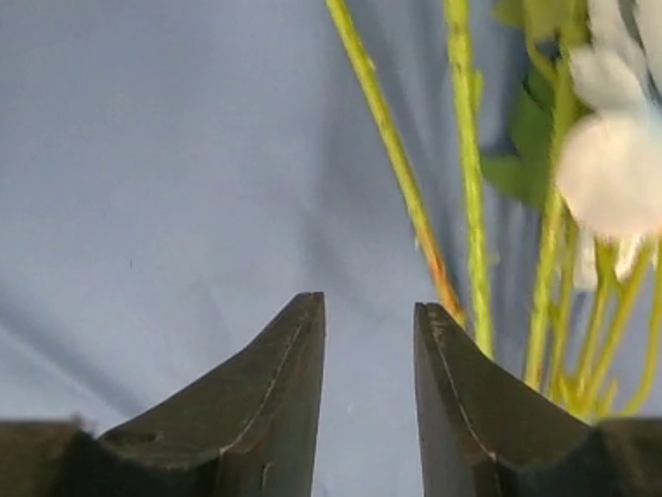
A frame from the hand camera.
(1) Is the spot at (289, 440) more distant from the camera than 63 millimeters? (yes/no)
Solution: Yes
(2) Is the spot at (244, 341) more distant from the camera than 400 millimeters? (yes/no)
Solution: No
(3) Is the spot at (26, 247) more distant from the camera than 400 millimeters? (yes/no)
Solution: No
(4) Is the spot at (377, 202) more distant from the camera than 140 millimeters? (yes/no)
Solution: Yes
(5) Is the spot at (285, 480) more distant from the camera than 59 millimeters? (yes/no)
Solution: Yes
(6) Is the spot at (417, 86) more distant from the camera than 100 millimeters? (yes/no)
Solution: Yes
